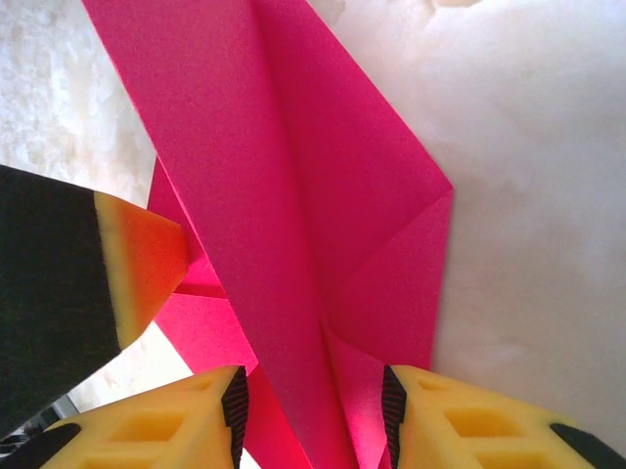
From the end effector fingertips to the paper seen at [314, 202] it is 4.7 cm.
